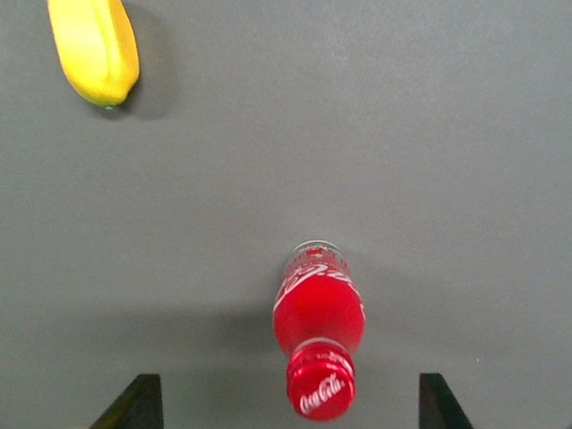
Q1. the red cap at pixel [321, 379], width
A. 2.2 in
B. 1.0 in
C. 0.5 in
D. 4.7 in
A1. B.

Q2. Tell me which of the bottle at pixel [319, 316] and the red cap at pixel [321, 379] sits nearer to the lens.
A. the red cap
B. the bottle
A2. A.

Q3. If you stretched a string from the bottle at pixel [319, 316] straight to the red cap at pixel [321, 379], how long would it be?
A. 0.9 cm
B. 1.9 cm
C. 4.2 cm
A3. C.

